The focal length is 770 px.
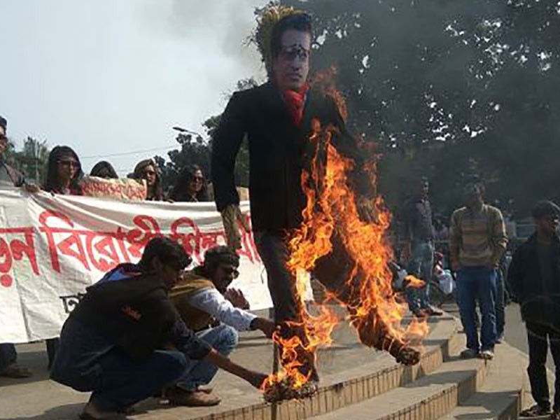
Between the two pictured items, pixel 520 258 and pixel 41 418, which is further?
pixel 520 258

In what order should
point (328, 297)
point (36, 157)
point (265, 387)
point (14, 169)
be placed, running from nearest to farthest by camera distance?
point (265, 387)
point (328, 297)
point (14, 169)
point (36, 157)

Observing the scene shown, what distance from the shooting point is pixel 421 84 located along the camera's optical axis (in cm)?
2147

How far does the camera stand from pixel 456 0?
20975 millimetres

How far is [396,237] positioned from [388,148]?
12131 millimetres

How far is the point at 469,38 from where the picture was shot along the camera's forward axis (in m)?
21.3

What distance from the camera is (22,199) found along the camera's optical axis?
19.2ft

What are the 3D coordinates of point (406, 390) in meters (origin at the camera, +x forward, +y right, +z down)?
(5.72, 0.94, 1.34)

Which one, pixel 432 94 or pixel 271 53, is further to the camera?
pixel 432 94

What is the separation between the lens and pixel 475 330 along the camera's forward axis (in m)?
7.40

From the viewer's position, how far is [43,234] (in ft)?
19.3

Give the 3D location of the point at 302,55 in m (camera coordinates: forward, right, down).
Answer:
(3.88, 0.11, -0.78)

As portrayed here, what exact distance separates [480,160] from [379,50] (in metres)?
4.27

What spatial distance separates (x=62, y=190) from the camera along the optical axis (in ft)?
20.5

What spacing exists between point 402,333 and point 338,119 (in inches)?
49.2

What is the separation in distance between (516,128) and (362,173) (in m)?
17.7

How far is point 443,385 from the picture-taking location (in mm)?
5935

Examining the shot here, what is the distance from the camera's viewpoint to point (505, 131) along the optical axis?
2079 cm

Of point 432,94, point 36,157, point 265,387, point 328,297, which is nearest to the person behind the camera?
point 265,387

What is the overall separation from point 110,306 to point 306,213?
3.90 feet

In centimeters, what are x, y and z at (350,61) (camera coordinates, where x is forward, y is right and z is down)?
(1977, 181, -382)

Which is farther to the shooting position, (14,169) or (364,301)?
(14,169)

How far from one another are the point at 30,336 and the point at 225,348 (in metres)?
1.57
